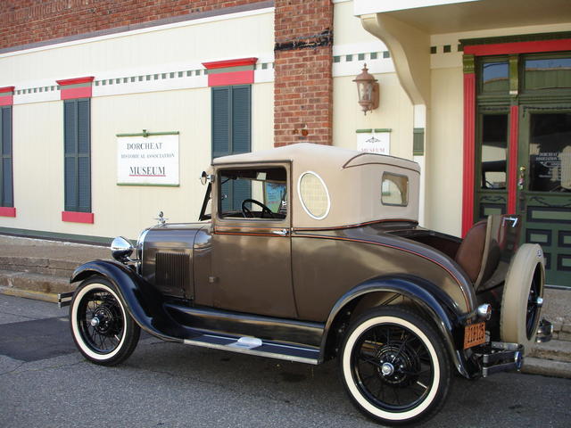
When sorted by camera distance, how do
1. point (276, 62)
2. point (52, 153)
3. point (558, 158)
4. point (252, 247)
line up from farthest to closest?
point (52, 153) → point (276, 62) → point (558, 158) → point (252, 247)

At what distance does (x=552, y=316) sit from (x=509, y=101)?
114 inches

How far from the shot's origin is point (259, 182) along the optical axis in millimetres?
5242

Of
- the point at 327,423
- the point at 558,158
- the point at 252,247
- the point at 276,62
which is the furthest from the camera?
the point at 276,62

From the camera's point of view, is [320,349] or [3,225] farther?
[3,225]

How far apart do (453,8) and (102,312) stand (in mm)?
4686

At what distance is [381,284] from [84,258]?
6.36 metres

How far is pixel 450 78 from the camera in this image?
7.67 m

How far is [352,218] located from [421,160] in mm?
3593

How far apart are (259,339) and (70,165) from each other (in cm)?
799

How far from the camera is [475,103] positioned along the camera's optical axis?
7539 mm

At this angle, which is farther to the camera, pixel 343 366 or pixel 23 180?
pixel 23 180

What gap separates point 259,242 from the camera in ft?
15.4

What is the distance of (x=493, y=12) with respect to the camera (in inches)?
266

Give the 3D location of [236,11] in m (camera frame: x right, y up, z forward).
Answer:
(-0.72, 2.99, 9.23)

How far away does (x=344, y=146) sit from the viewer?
8.29 m

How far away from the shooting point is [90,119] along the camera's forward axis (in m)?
11.0

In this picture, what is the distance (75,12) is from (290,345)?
8864 millimetres

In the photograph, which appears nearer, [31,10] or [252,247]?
[252,247]

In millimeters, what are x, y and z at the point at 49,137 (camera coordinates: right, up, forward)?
(-4425, 1430, 11750)

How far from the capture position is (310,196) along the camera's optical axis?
4508 millimetres

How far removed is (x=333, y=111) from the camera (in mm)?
8445

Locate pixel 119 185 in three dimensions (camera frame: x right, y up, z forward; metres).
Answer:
(-2.82, 0.49, 10.63)
